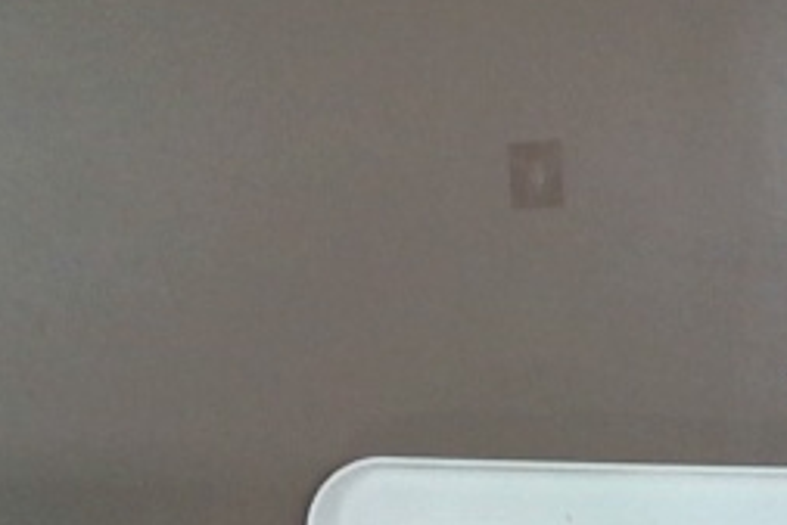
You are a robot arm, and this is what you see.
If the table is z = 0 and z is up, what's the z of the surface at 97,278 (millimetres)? 0 mm
